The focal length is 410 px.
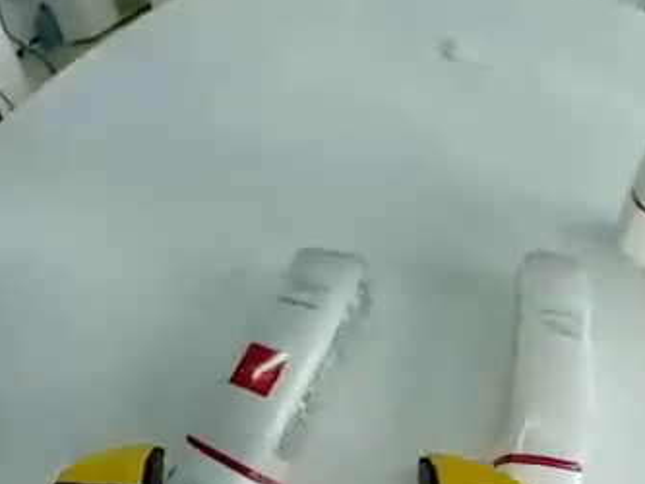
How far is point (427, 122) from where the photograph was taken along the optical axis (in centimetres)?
24.7

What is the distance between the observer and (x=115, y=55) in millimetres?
400

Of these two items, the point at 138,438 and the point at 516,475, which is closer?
the point at 516,475

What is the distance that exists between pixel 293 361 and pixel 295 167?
12.8cm

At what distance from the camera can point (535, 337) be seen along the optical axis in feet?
0.393

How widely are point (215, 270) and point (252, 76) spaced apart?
19.2 centimetres

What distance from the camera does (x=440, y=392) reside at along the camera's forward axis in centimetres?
13.8

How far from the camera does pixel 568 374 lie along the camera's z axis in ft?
0.355

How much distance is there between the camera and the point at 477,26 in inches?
14.65

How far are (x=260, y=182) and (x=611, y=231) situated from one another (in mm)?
194

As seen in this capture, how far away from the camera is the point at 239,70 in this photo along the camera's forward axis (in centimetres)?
31.6

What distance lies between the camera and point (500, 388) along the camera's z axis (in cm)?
13.7

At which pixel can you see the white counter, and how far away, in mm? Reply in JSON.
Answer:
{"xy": [281, 132], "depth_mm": 248}

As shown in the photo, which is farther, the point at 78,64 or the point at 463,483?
the point at 78,64

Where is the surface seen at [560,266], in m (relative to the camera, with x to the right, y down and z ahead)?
(0.089, 0.008, 0.135)

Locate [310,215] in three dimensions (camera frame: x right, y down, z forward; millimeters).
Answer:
(-5, -13, 199)

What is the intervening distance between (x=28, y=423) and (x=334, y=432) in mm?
133

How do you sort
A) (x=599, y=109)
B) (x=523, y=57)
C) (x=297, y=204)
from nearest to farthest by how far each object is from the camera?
(x=297, y=204) < (x=599, y=109) < (x=523, y=57)
